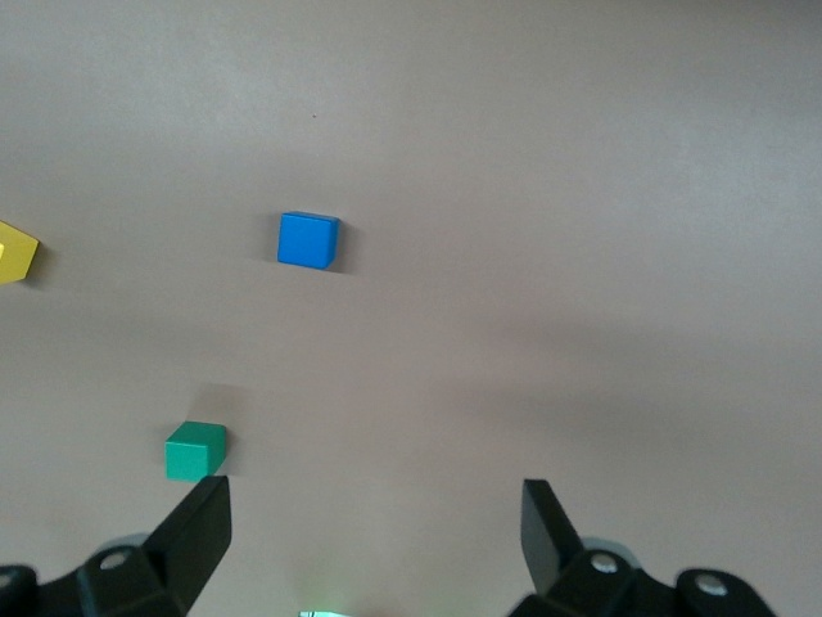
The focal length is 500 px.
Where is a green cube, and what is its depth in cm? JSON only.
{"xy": [195, 446], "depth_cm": 55.4}
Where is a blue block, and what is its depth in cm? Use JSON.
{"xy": [306, 234], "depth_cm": 48.7}
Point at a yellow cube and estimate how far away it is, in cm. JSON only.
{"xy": [18, 247], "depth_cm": 51.9}
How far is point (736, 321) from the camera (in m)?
0.561
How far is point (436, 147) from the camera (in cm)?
51.8
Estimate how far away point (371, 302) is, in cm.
55.9
